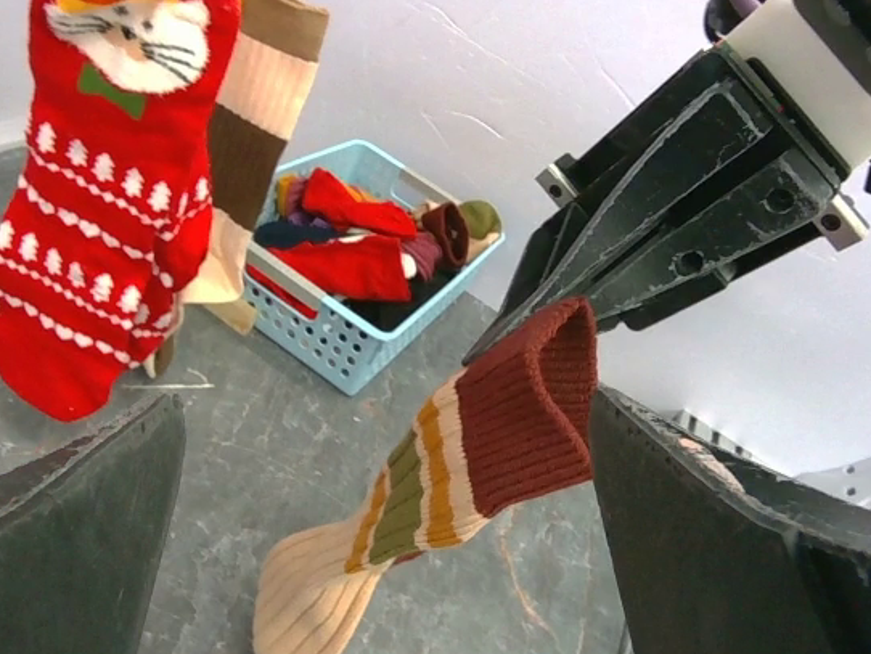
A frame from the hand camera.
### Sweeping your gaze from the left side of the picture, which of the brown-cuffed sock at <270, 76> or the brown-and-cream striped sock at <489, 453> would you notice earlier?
the brown-cuffed sock

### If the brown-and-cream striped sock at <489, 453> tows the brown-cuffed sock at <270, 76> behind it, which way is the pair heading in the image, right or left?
right

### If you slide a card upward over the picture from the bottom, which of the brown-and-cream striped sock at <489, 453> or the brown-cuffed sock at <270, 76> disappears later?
the brown-cuffed sock

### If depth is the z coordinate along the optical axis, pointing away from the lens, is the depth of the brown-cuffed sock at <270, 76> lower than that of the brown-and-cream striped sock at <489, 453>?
no

